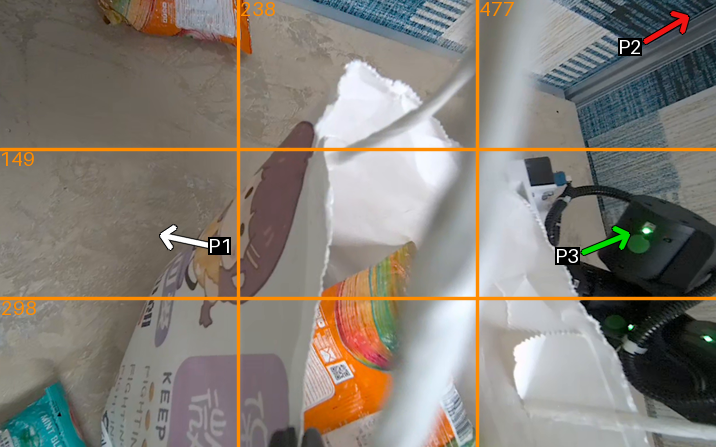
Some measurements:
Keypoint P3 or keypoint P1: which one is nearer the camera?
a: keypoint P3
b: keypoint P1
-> b
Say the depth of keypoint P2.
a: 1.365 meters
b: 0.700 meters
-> b
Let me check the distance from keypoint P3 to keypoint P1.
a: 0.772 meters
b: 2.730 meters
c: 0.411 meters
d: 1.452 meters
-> c
